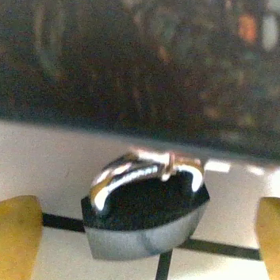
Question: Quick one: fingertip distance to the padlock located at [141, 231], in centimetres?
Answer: It measures 1.3 cm.

